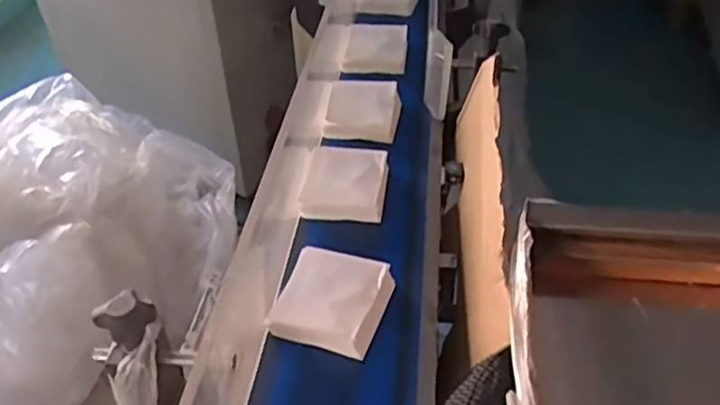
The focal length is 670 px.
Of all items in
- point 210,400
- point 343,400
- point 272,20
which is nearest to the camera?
point 210,400

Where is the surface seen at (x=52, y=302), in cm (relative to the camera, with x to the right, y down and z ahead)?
(-38.1, 12.4, 83.3)

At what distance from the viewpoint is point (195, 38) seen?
5.841 ft

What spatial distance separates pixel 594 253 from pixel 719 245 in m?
0.110

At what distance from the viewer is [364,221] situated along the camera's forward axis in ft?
2.426

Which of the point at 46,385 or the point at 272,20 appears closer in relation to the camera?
the point at 46,385

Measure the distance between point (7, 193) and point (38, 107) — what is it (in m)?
0.267

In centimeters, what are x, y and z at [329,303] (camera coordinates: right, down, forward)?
(-2.8, 9.2, 61.5)

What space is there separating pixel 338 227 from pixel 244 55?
3.780ft

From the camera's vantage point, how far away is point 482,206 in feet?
2.313

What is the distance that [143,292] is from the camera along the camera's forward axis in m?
0.997

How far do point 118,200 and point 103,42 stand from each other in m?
1.195

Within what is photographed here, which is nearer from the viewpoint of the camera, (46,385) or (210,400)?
(210,400)

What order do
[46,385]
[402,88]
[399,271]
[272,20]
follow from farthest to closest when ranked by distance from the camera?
[272,20] → [402,88] → [46,385] → [399,271]

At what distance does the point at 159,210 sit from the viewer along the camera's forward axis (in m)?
1.022

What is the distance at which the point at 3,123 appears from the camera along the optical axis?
1.133 m

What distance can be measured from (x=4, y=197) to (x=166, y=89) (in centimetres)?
110.6

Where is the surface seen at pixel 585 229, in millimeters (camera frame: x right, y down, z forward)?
(206, 24, 614)

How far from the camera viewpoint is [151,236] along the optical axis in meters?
1.011

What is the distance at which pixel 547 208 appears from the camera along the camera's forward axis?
623mm

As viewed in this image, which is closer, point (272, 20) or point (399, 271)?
point (399, 271)

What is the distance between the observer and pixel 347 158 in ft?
2.625

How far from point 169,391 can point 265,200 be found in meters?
0.201
